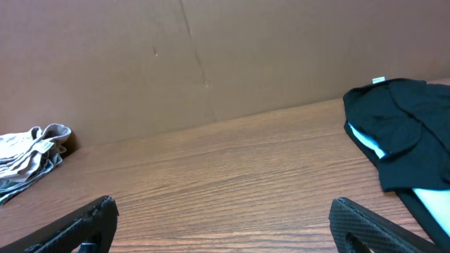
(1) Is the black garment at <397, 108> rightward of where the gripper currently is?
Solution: Yes
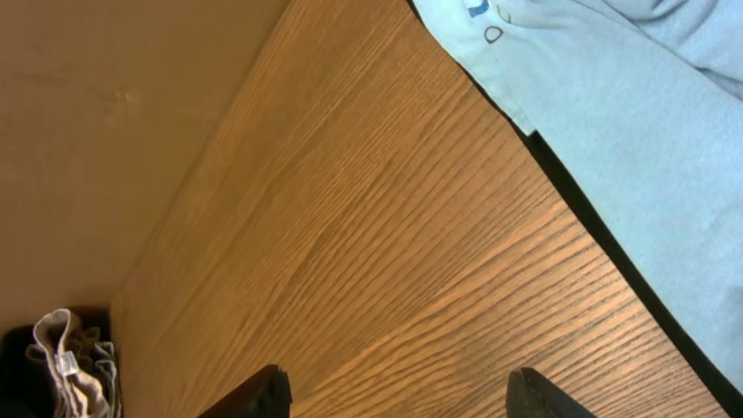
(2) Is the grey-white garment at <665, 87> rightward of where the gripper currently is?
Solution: Yes
